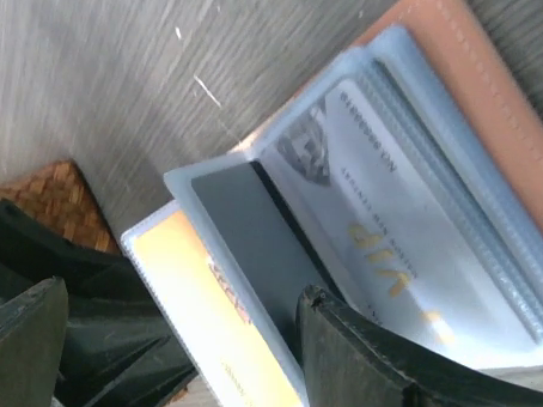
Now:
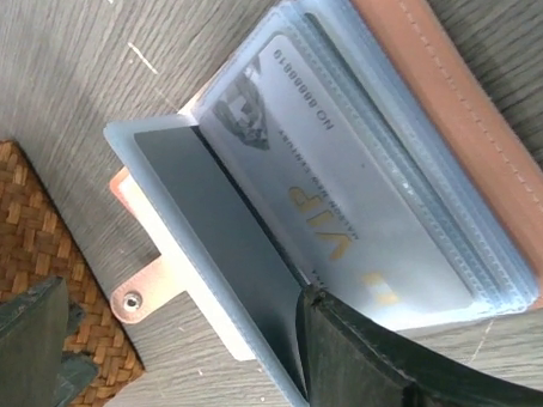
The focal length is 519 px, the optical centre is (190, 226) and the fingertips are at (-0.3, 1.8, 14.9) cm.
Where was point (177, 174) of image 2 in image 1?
[229, 209]
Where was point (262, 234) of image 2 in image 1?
[312, 267]
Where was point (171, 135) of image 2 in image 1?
[228, 174]
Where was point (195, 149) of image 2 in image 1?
[252, 184]
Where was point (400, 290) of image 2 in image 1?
[458, 330]
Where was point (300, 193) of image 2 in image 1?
[360, 230]
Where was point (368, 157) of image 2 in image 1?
[432, 199]
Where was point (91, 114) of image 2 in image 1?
[151, 140]
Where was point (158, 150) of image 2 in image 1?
[213, 190]
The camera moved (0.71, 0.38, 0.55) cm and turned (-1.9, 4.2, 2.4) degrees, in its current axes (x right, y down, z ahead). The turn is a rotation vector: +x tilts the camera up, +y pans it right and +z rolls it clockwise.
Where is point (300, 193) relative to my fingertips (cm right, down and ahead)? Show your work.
Same point in image 1: (360, 230)
Lens distortion: small
Without the rotation = (360, 230) rotated by (1.9, -4.2, -2.4) degrees = (319, 207)
Shift in x = 319 - 300 = 19 px
Pixels from centre = 319 - 190 = 129 px
Depth = (focal length * move right - pixels from centre * move ahead) / shift = (519 * 0.71 - 129 * 0.55) / 19 = (368.49 - 70.95) / 19 = 297.54 / 19 = 15.7 cm
Right of the camera = (x - centre x) * depth / focal length = (300 - 190) * 15.7 / 519 = 3.3 cm
Down from the camera = (y - centre y) * depth / focal length = (193 - 226) * 15.7 / 519 = -1.0 cm
From the fingertips = (right, down, depth) - fingertips = (3.3, -1.0, 15.7) - (-0.3, 1.8, 14.9) = (3.6, -2.8, 0.8) cm
Would closing now pinch that exact spot? no
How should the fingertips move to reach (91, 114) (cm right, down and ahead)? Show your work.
Same point in image 1: (151, 140)
Lens distortion: small
Without the rotation = (151, 140) rotated by (1.9, -4.2, -2.4) degrees = (108, 124)
Shift in x = 108 - 91 = 17 px
Pixels from centre = 108 - 190 = -82 px
Depth = (focal length * move right - pixels from centre * move ahead) / shift = (519 * 0.71 - (-82) * 0.55) / 17 = (368.49 - (-45.1)) / 17 = 413.59 / 17 = 24.3 cm
Right of the camera = (x - centre x) * depth / focal length = (91 - 190) * 24.3 / 519 = -4.6 cm
Down from the camera = (y - centre y) * depth / focal length = (114 - 226) * 24.3 / 519 = -5.2 cm
From the fingertips = (right, down, depth) - fingertips = (-4.6, -5.2, 24.3) - (-0.3, 1.8, 14.9) = (-4.3, -7.0, 9.4) cm
Would closing now pinch that exact spot? no
